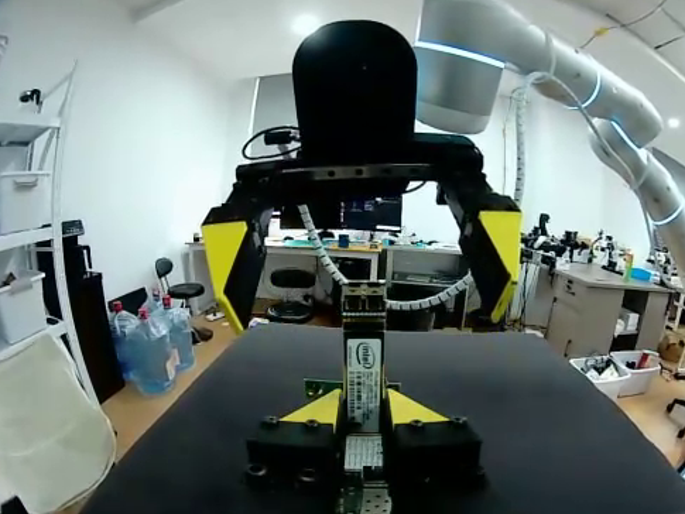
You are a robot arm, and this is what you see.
shallower of the surface at (389,363) and the surface at (291,338) = The surface at (389,363)
est. distance the surface at (372,446) to the surface at (489,469) = 25.2 cm
farther object (the surface at (372,446) | the surface at (264,174)) = The surface at (264,174)
viewer distance to the surface at (174,465) = 22.7 cm
